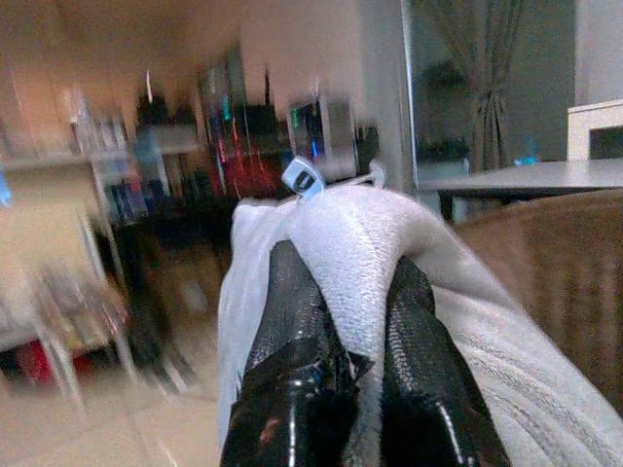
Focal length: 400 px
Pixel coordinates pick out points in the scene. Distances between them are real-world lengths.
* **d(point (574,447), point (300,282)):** 2.7 in.
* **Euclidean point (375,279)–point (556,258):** 25.2 in.
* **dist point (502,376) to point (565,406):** 0.5 in.
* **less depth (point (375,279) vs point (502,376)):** Point (375,279).
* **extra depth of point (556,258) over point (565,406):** 20.0 in.
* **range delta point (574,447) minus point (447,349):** 0.8 in.
